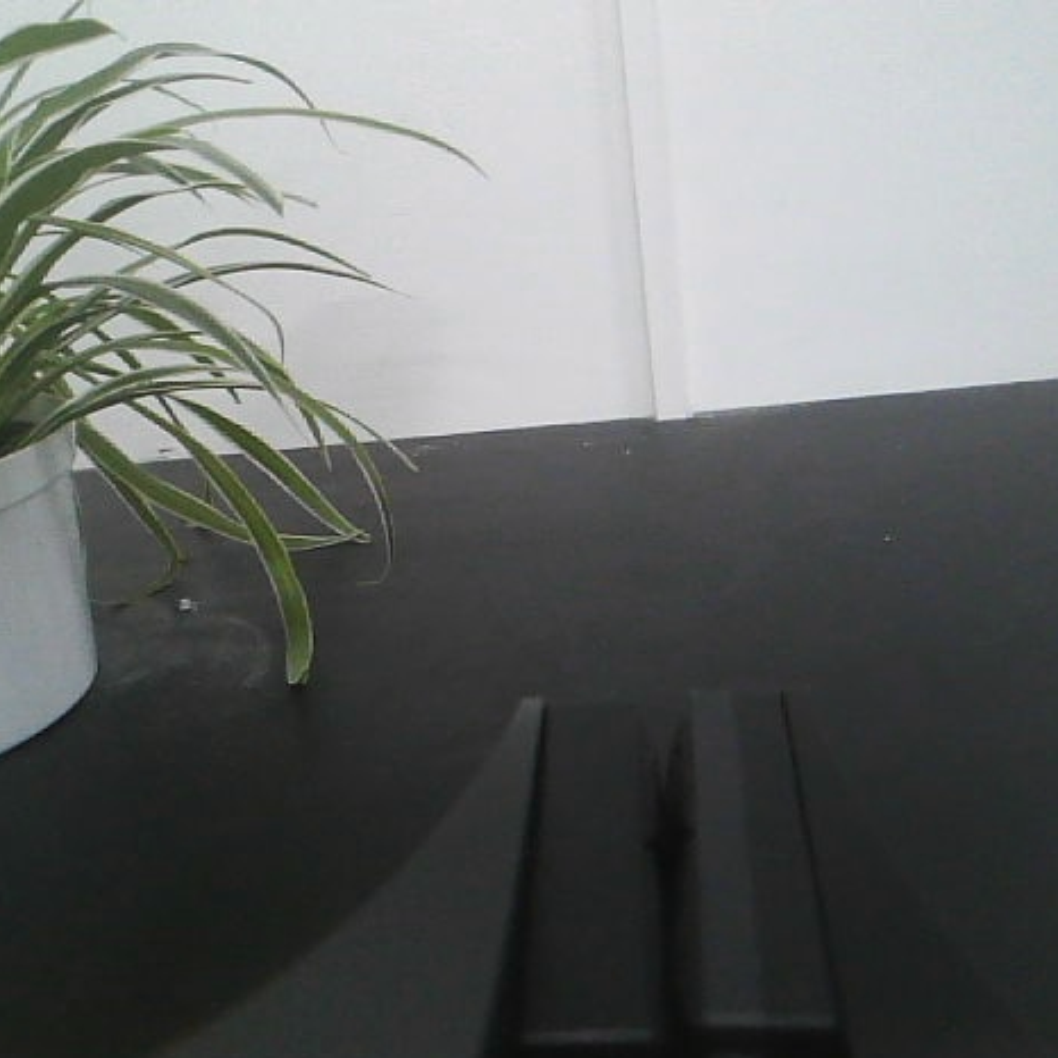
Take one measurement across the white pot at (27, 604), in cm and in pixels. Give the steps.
Physical size: about 13.0 cm
Opposite edges: (27, 448), (27, 741)
Apparent size = 741 - 448 = 293 px
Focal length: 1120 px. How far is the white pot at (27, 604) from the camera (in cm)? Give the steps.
Distance = focal length * physical size / apparent size = 1120 * 13.0 / 293 = 49.7 cm
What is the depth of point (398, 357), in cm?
85.0
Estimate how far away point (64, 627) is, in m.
0.507
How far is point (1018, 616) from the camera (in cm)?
53.0
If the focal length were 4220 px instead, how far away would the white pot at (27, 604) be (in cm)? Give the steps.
Distance = focal length * physical size / apparent size = 4220 * 13.0 / 293 = 187.2 cm
